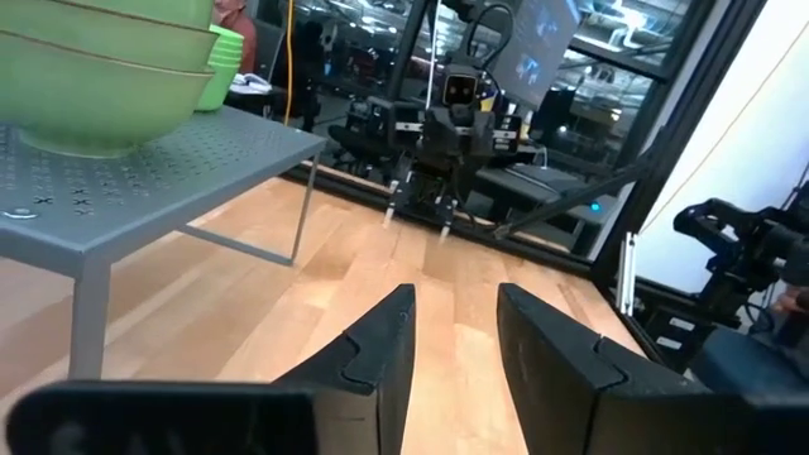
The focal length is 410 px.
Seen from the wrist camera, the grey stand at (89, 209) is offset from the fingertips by 138 mm left.
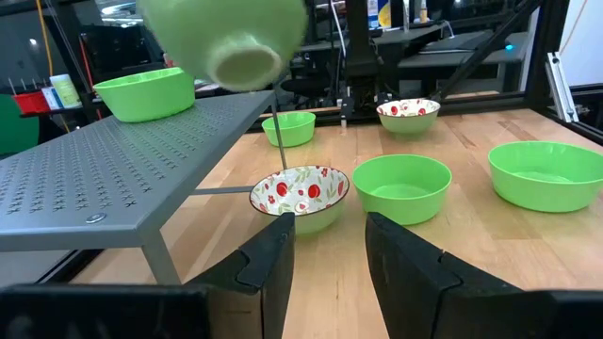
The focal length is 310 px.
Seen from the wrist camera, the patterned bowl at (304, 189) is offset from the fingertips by 10 mm left.
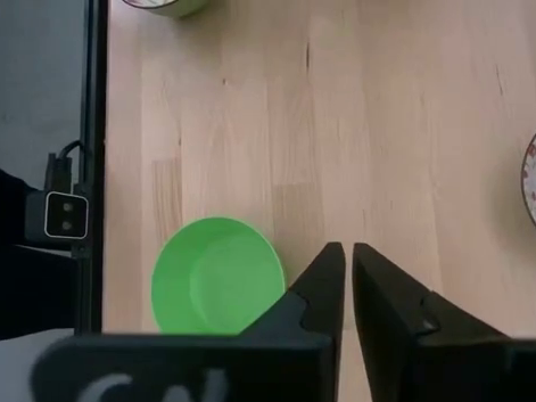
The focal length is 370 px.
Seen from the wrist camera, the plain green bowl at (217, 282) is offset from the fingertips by 102 mm left.
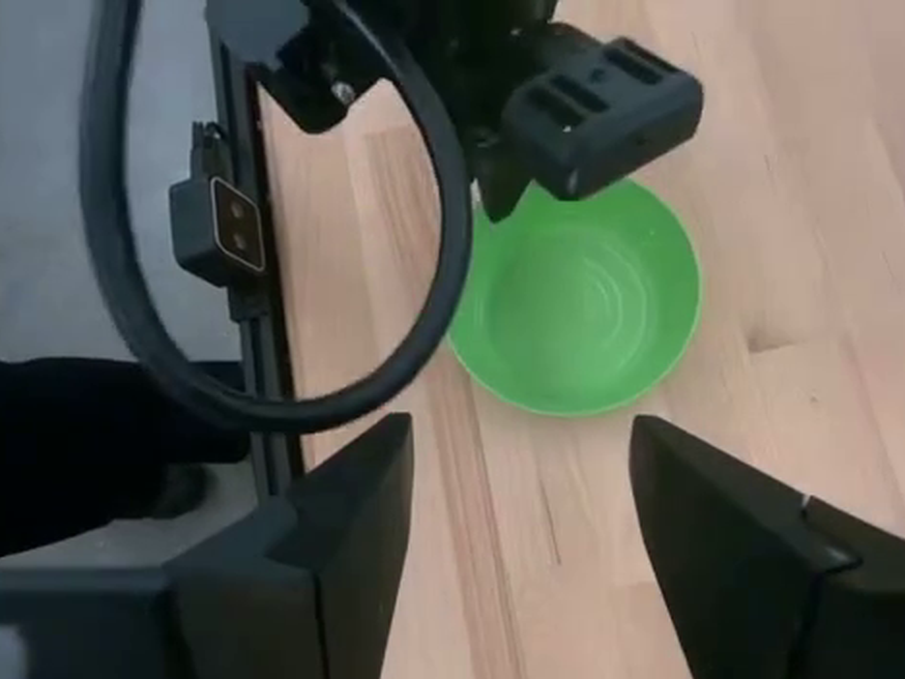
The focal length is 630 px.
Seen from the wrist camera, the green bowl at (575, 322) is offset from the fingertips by 44 mm right.
